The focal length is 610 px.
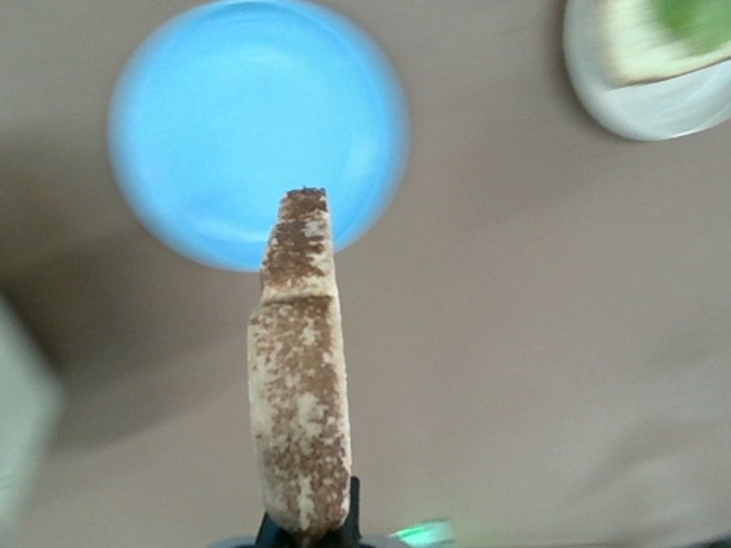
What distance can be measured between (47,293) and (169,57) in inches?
8.32

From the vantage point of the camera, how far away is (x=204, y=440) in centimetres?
56.5

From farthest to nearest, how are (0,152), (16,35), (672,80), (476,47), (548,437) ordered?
1. (548,437)
2. (672,80)
3. (476,47)
4. (0,152)
5. (16,35)

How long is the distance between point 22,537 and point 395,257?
441 millimetres

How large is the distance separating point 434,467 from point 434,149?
0.339 metres

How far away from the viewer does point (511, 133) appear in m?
0.511

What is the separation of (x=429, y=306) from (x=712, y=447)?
435 millimetres

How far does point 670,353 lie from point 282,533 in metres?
0.627

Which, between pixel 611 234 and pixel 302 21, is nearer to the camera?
pixel 302 21

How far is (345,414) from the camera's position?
0.429 ft

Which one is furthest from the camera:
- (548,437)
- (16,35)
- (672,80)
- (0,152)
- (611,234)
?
(548,437)

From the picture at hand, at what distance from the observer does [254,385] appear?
12.7 centimetres

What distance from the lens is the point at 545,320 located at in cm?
59.6

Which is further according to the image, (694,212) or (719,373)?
(719,373)

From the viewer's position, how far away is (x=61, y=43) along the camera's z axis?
409 millimetres

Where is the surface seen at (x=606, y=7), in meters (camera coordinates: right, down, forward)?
(0.186, -0.206, 0.470)

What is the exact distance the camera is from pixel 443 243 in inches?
21.17

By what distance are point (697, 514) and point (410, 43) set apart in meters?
0.696

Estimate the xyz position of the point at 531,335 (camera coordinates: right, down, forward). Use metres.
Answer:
(0.163, 0.061, 0.601)

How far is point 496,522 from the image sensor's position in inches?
27.51

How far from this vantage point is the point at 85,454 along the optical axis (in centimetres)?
54.1

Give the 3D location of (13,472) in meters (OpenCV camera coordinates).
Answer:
(-0.230, 0.129, 0.386)

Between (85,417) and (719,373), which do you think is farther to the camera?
(719,373)
